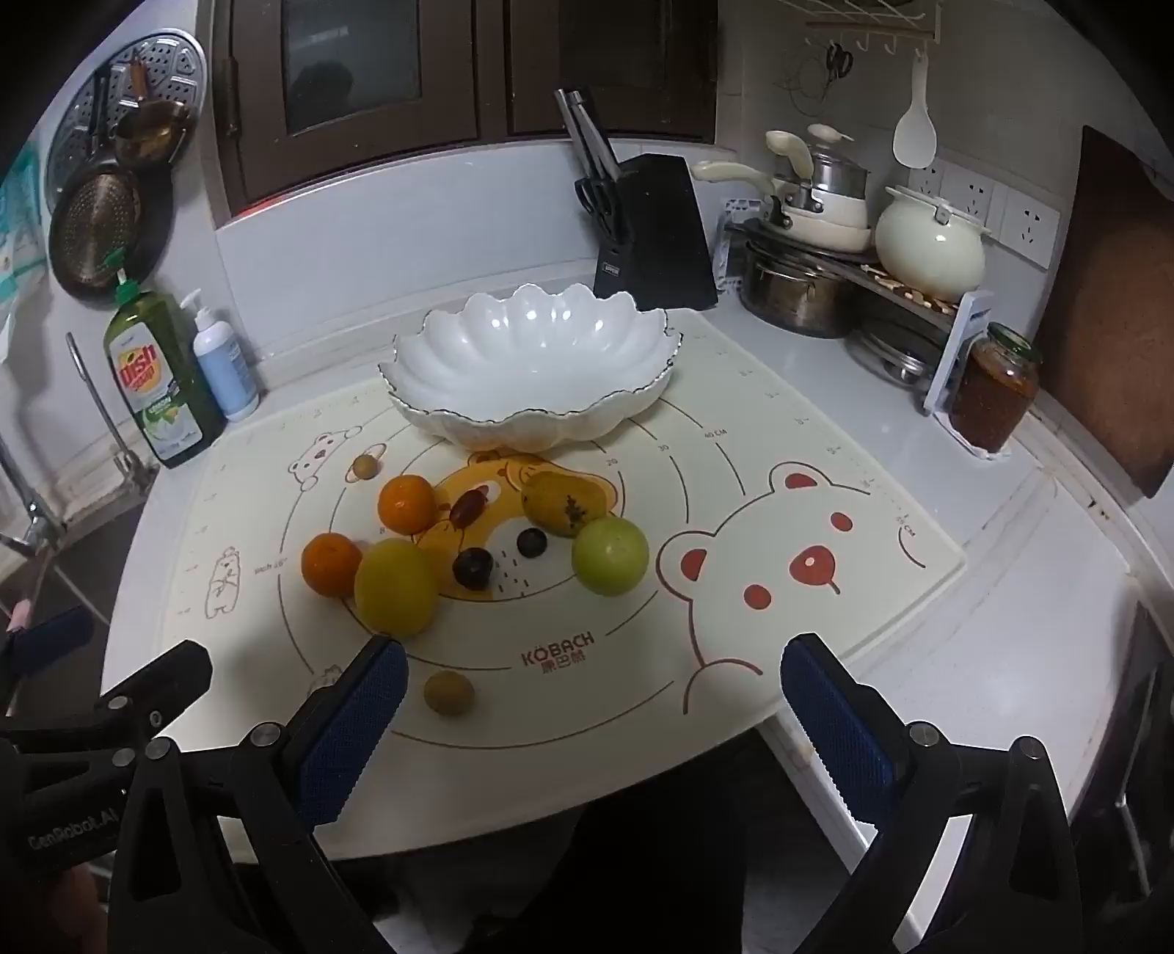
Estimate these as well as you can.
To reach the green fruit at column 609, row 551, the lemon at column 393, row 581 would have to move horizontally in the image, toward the right.
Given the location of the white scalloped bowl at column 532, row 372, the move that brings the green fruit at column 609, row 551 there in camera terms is 77 millimetres to the left, 173 millimetres up and 212 millimetres forward.
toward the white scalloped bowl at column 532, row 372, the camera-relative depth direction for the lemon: farther
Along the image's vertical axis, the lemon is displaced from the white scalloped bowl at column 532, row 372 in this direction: down.
